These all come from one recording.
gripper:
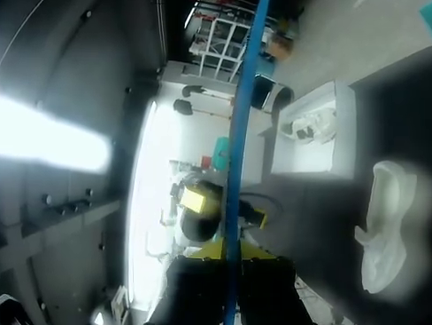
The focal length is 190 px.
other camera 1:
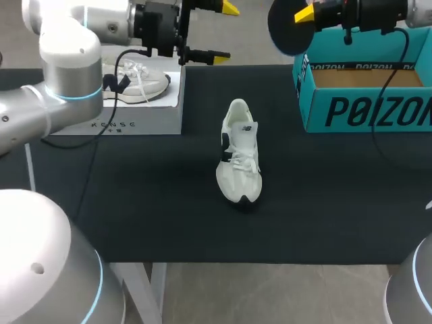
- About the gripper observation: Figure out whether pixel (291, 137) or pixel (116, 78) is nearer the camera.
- Pixel (291, 137).
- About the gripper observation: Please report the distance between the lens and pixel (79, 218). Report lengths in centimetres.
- About 263 cm.
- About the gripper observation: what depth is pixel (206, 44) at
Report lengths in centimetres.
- About 350 cm.
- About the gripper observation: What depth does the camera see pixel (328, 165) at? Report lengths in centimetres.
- About 55 cm.
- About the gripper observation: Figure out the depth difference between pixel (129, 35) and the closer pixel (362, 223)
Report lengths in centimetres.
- About 254 cm.
